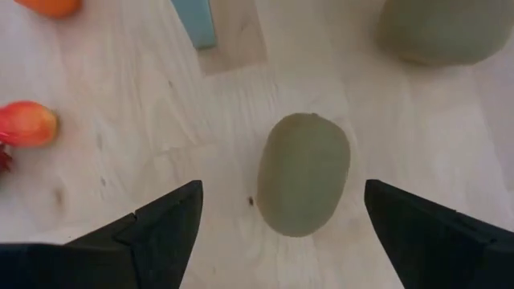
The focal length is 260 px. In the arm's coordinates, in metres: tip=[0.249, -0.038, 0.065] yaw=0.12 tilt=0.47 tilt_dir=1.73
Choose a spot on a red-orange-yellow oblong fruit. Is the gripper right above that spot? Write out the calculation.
Red-orange-yellow oblong fruit: pixel (27, 120)
Spot straight below the gripper: (275, 184)
Offset right in the picture ≈ -0.151 m
Offset up in the picture ≈ 0.038 m
Picture right, in the arm's axes = (cos(yaw), sin(yaw)) = (cos(0.12), sin(0.12)) = (0.993, 0.120)
Picture up, in the arm's axes = (-sin(yaw), cos(yaw)) = (-0.120, 0.993)
Move = offset right * picture right + offset up * picture up = -0.151 * (0.993, 0.120) + 0.038 * (-0.120, 0.993) = (-0.155, 0.020) m
Goal = tip + move = (0.249, -0.038) + (-0.155, 0.020) = (0.094, -0.018) m
Distance to move = sqrt((-0.155)^2 + 0.020^2) = 0.156 m
Lined up (within 0.02 m)? 0.156 >= 0.02, so no
